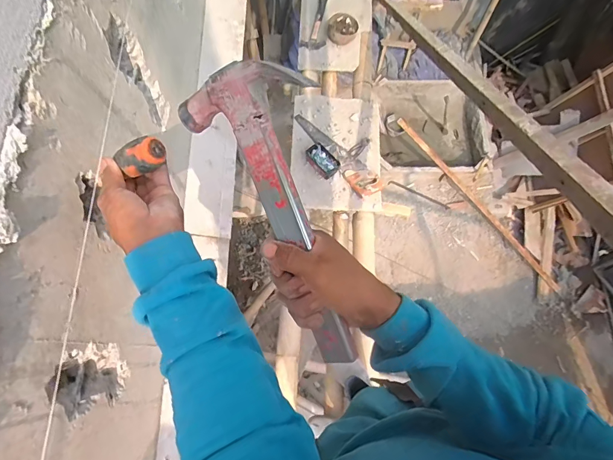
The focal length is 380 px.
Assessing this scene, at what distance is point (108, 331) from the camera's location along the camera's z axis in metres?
0.486

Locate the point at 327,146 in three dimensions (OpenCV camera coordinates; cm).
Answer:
(8.6, -33.2, 151.5)

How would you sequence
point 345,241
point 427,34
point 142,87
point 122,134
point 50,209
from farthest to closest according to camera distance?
1. point 345,241
2. point 427,34
3. point 142,87
4. point 122,134
5. point 50,209

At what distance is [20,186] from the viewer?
0.354 meters

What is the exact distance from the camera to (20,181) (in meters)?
0.355

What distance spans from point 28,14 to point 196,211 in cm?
42.2

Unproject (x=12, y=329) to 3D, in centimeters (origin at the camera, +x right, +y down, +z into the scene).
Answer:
(-26.6, 9.0, 34.3)

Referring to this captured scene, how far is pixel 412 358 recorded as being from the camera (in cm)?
33.3

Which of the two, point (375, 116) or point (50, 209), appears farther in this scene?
point (375, 116)

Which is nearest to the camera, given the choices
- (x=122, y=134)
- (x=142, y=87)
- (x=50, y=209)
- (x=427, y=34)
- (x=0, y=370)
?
(x=0, y=370)

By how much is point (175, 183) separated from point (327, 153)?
88.7 centimetres

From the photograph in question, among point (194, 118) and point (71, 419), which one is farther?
point (71, 419)

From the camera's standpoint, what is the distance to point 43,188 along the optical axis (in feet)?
1.248

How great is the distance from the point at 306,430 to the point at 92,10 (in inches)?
20.92

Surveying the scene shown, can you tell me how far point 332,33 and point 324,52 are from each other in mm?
85

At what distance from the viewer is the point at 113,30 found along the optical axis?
52.6 centimetres

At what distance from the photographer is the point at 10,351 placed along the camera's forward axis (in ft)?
1.115

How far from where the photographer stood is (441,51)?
1.022 metres

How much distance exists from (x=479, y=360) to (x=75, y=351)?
429mm

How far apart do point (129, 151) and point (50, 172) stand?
0.086 meters

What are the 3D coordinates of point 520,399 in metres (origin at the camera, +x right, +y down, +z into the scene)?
(0.187, 0.148, 0.331)

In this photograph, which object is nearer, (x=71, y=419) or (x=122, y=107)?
(x=71, y=419)

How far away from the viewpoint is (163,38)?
65.8 centimetres
